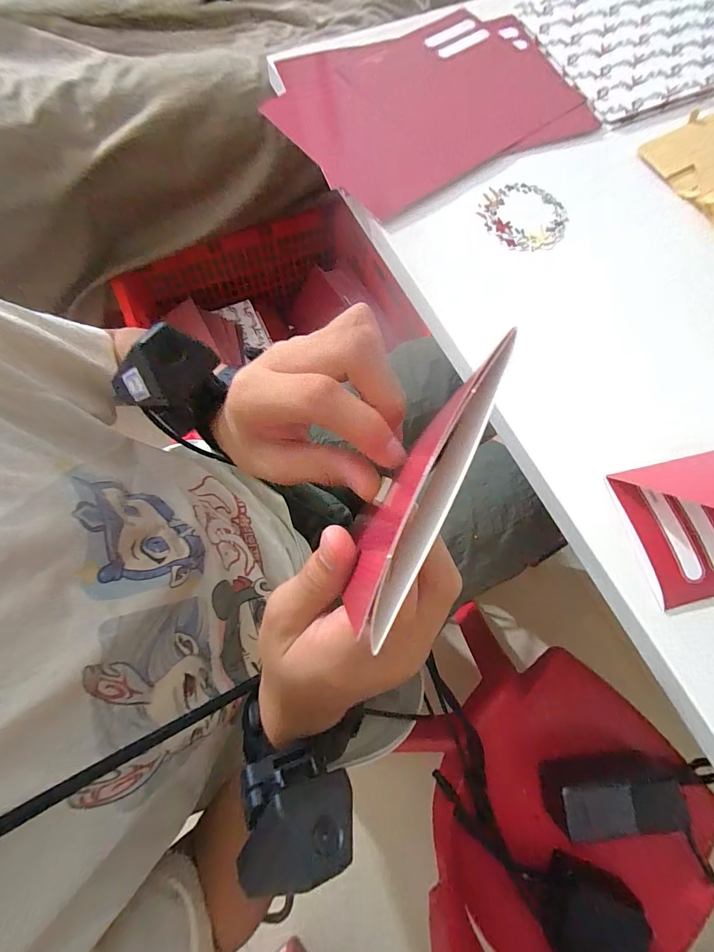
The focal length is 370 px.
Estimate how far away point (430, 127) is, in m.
0.34
